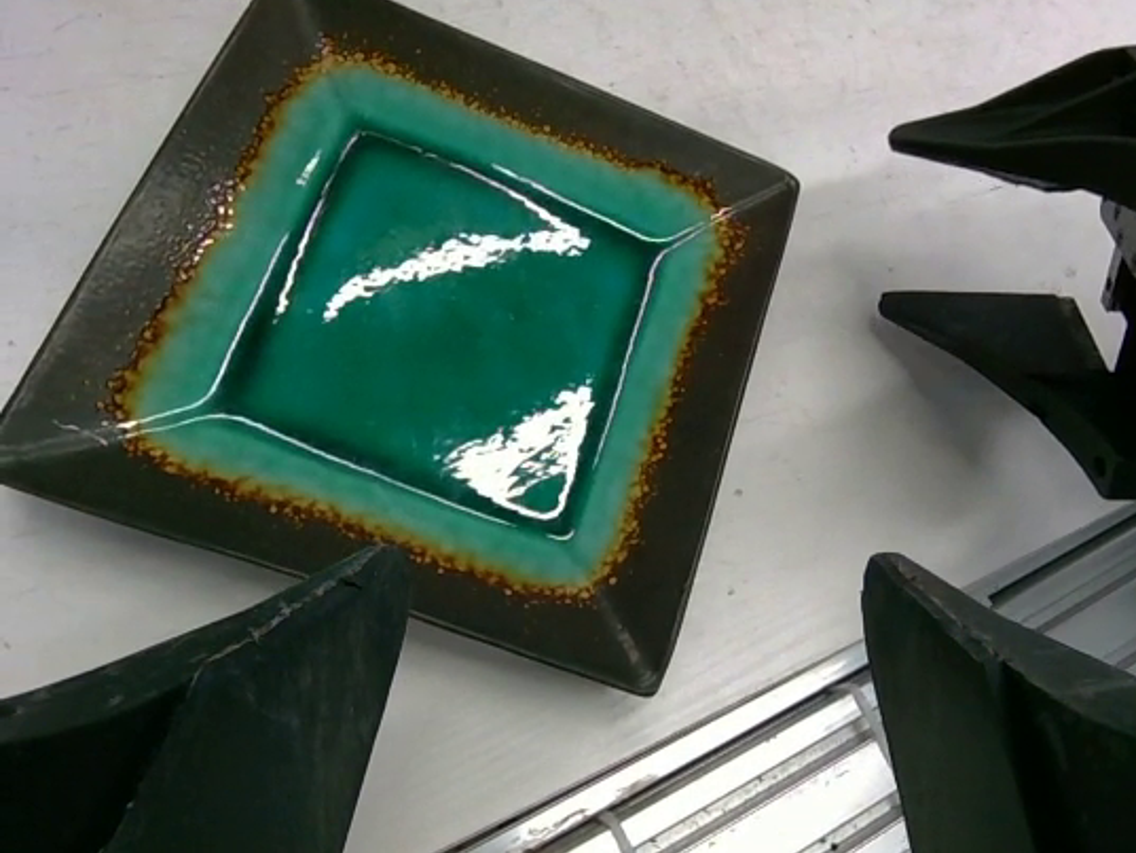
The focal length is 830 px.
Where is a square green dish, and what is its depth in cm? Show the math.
Location: (419, 297)
Opposite edges: (120, 213), (735, 417)
Size in pixels = √((735 − 120)² + (417 − 213)²) = 648 px
True size ≈ 20.7 cm
Depth = focal length × true size ÷ size in pixels = 830 × 20.7 ÷ 648 = 26.5 cm
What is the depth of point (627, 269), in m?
0.31
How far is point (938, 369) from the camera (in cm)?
35.3
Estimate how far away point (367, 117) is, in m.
0.30
